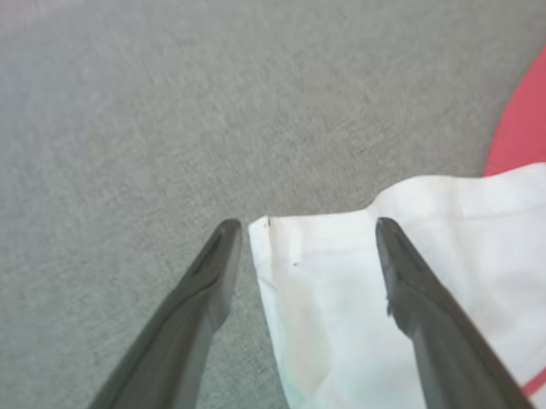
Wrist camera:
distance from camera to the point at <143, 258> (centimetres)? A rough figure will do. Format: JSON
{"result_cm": 15}
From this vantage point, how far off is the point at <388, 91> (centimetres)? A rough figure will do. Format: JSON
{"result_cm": 17}
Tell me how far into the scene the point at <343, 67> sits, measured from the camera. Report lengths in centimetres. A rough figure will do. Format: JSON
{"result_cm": 18}
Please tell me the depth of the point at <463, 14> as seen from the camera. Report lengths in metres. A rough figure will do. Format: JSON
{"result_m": 0.19}
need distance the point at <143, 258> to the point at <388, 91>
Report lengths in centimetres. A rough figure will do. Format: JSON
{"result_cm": 14}
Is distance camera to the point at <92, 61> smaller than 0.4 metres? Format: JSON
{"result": true}
